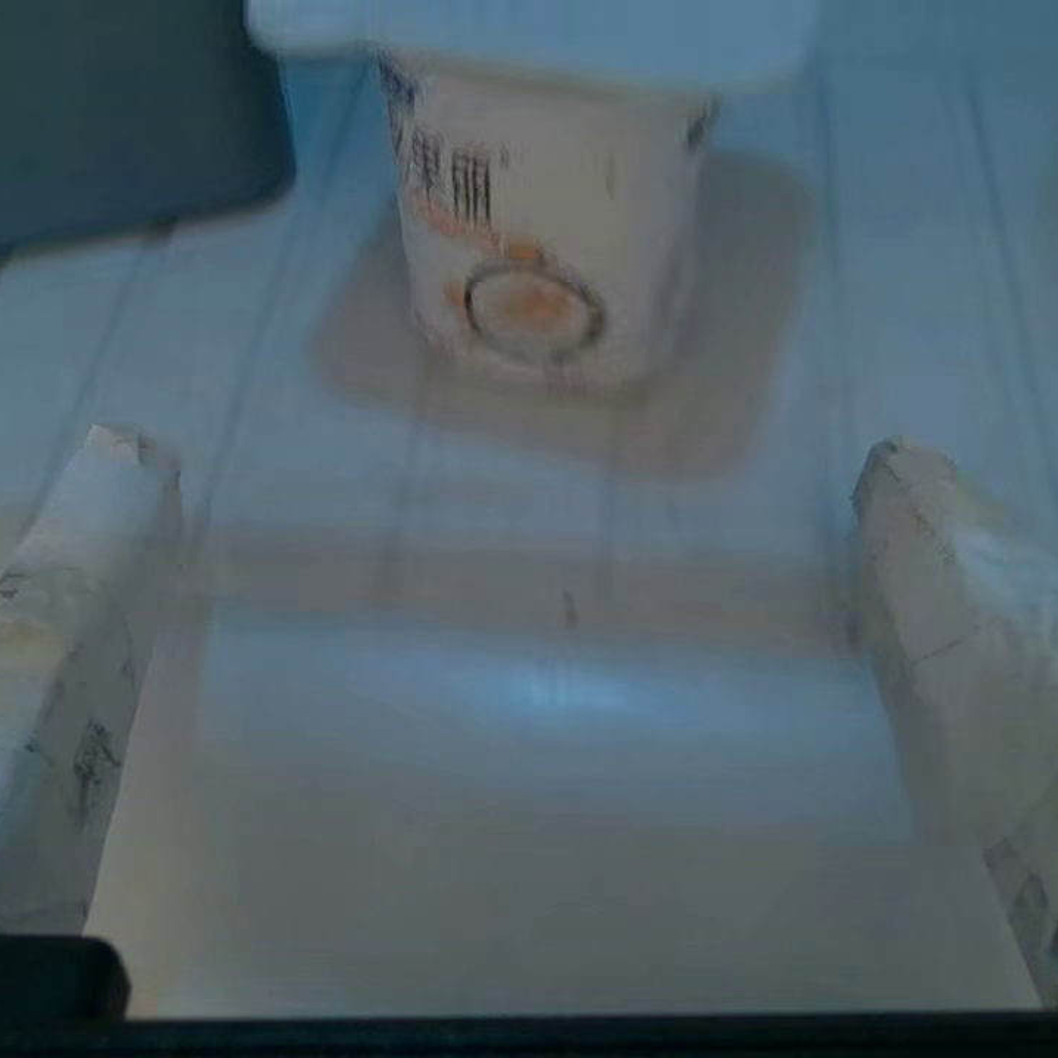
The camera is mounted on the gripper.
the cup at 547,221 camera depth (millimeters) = 129
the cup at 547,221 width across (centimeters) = 4
